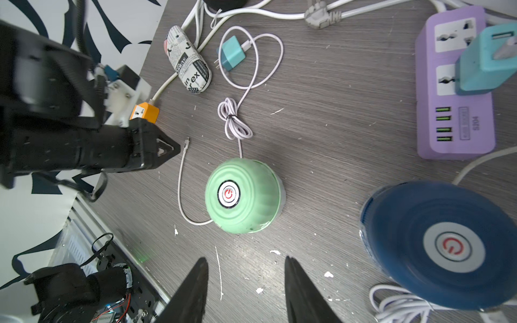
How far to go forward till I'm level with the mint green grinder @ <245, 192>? Approx. 9.6 centimetres.
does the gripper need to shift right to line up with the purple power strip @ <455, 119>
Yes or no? Yes
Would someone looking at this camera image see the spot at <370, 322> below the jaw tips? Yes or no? Yes.
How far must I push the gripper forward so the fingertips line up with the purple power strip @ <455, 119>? Approximately 13.0 centimetres.
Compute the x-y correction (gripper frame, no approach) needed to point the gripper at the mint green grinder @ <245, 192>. Left 0.5 centimetres, then down 2.3 centimetres.
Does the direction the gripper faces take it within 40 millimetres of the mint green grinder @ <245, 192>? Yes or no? Yes
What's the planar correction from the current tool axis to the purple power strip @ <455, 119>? Right 21.7 centimetres, then up 4.1 centimetres.
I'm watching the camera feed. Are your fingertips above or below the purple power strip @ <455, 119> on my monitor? Below.
